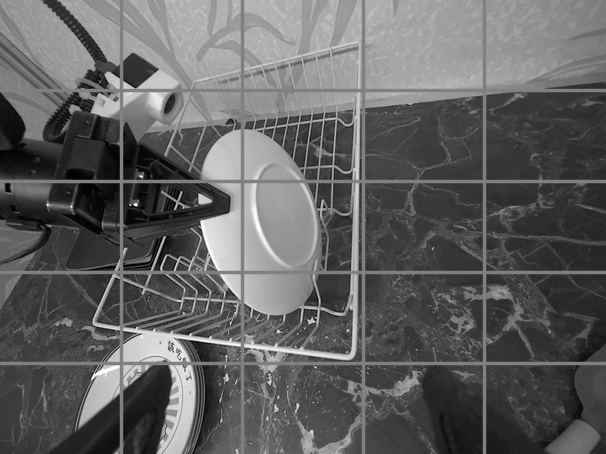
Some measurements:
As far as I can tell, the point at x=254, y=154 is 28.9 centimeters from the camera.
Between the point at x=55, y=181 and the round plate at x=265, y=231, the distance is 16.4 centimeters.
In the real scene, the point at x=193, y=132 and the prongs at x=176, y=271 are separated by 35.0 centimeters, point to point.
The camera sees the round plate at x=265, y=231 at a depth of 26.7 centimeters.
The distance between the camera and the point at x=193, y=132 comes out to 63.9 centimeters.
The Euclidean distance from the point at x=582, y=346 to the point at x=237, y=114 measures 69.5 centimeters.
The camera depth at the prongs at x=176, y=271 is 46.2 centimeters.
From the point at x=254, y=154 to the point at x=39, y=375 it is 55.6 centimeters.
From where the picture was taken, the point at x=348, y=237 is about 40.7 centimeters away.
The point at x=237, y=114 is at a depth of 63.5 centimeters.
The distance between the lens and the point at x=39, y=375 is 43.9 centimeters.
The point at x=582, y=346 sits 28.5 centimeters from the camera.
